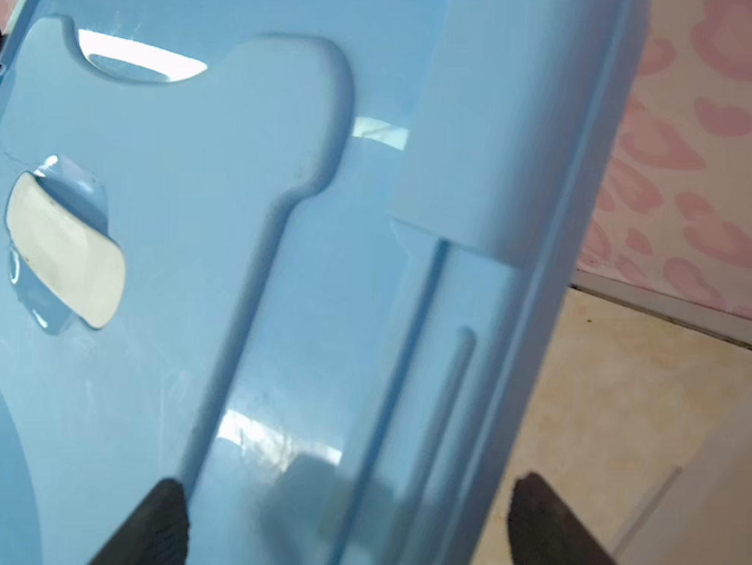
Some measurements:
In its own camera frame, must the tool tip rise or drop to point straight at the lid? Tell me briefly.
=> Up.
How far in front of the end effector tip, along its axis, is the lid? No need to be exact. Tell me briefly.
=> Still 41 millimetres.
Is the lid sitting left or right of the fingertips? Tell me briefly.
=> Easy: left.
